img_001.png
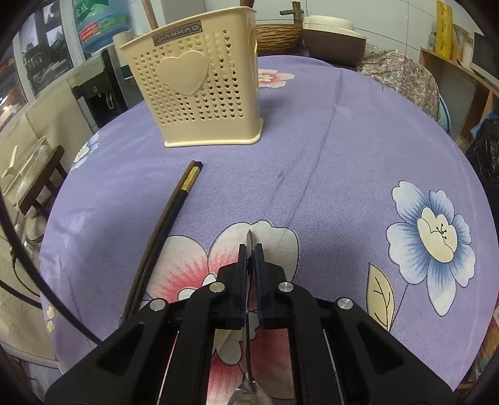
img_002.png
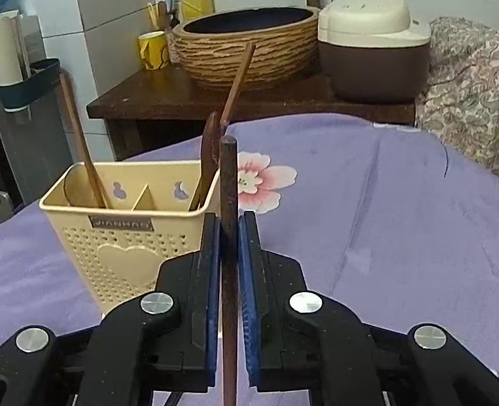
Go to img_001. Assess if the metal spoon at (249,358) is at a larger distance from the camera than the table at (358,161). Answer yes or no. No.
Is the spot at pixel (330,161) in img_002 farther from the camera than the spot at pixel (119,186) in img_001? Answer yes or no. Yes.
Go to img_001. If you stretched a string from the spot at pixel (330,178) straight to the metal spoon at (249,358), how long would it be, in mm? 167 mm.
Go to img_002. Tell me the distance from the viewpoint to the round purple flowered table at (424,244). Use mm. 421 mm.
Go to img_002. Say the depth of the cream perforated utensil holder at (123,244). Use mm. 302 mm.
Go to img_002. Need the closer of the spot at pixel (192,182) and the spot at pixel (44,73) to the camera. The spot at pixel (192,182).
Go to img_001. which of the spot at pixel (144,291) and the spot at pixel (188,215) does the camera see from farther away The spot at pixel (188,215).
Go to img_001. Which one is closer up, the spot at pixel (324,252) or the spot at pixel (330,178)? The spot at pixel (324,252).
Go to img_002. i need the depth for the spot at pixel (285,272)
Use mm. 101 mm.
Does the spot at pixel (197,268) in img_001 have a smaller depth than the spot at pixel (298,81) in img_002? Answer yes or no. Yes.
